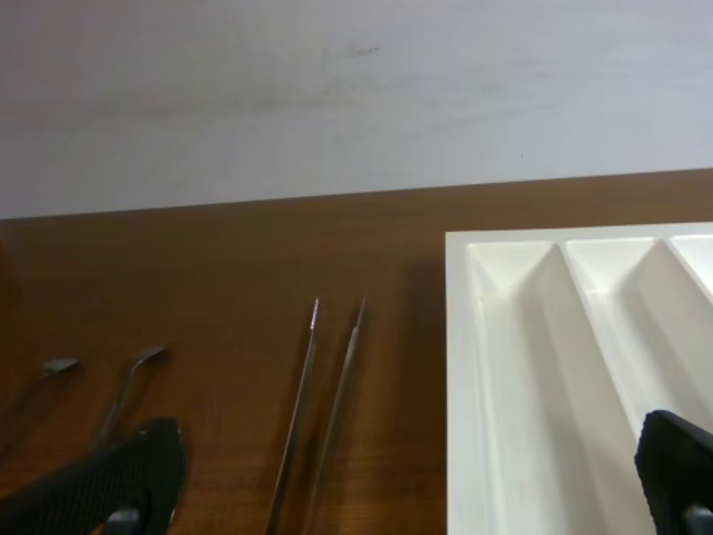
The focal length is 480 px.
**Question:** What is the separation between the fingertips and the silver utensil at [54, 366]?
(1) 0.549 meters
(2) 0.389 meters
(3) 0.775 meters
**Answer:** (2) 0.389 meters

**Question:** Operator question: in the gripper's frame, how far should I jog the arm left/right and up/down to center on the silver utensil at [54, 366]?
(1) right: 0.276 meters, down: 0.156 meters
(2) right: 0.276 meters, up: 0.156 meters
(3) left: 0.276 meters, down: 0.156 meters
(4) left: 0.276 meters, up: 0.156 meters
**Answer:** (3) left: 0.276 meters, down: 0.156 meters

